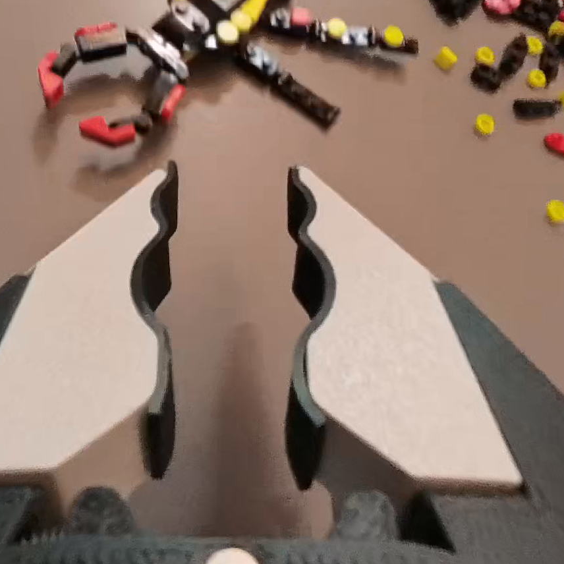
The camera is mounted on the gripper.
Which lies at the greater depth: pixel x=498, y=245 or the lego model at x=205, y=29? Pixel x=498, y=245 lies farther out.
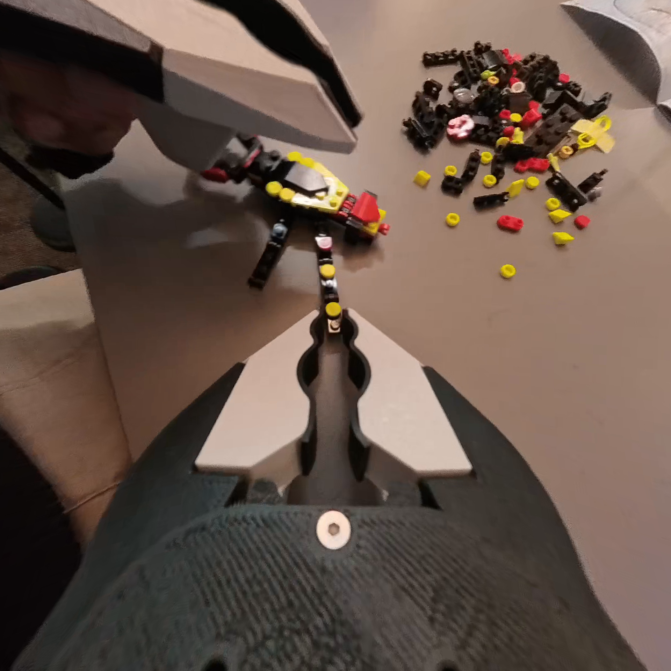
Which lies at the greater depth: the grey table at x=471, y=363 or pixel x=430, y=161? Pixel x=430, y=161 lies farther out.
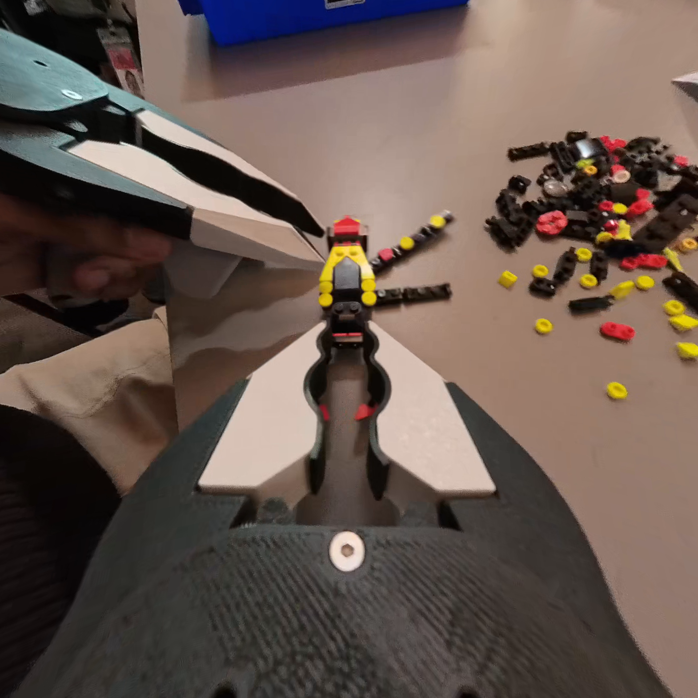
Which lies at the greater depth: pixel x=583, y=504 or pixel x=542, y=290? Pixel x=542, y=290 lies farther out.
